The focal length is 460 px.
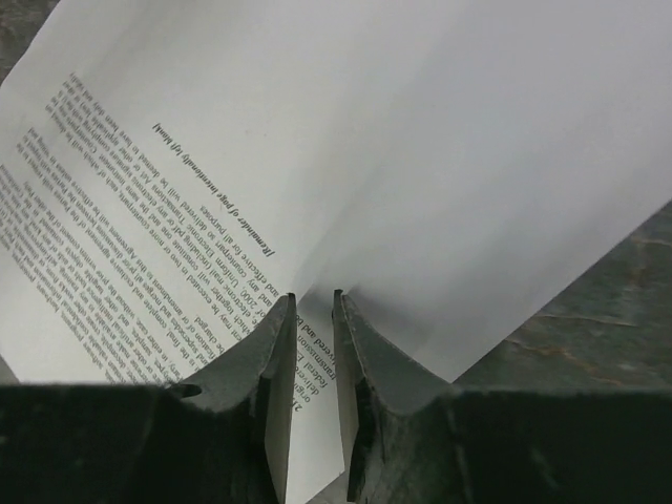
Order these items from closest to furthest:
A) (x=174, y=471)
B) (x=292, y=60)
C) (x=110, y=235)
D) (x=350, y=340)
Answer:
(x=174, y=471)
(x=350, y=340)
(x=292, y=60)
(x=110, y=235)

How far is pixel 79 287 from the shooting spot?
7.10 inches

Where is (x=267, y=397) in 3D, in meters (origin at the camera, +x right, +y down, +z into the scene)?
(-0.011, 0.023, 0.072)

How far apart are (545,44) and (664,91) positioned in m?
0.034

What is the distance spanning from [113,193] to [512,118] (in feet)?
0.480

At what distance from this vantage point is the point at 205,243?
16.6 cm

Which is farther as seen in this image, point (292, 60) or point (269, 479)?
point (292, 60)

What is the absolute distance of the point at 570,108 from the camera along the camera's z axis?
5.26 inches

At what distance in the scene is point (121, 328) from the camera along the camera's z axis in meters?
0.176

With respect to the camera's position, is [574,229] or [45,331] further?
[45,331]

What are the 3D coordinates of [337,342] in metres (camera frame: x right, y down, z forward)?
(0.000, 0.028, 0.142)

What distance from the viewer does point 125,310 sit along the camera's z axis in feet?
0.575

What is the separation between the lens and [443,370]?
14.5cm

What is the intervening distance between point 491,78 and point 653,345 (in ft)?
0.297

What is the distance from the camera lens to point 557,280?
13.6cm

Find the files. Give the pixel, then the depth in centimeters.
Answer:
[193, 138], 16.6 centimeters

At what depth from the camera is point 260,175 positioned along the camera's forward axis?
0.159 meters

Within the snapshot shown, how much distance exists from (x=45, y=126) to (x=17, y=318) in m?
0.083
